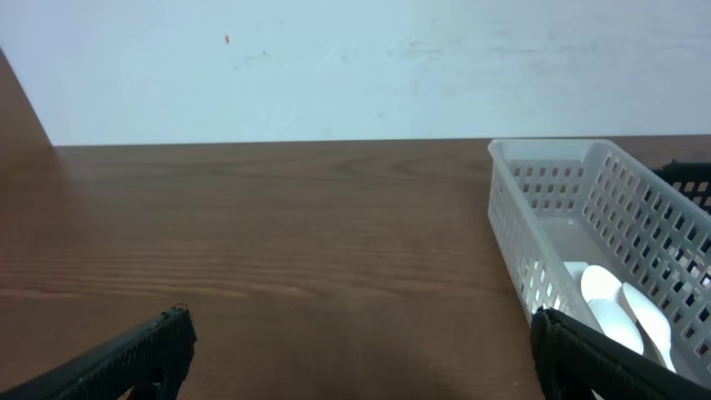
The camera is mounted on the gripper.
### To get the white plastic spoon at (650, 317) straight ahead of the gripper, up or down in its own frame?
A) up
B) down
B

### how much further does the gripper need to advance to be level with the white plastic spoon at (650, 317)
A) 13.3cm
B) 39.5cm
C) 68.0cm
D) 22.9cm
A

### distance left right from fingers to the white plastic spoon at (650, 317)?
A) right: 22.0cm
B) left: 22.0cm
A

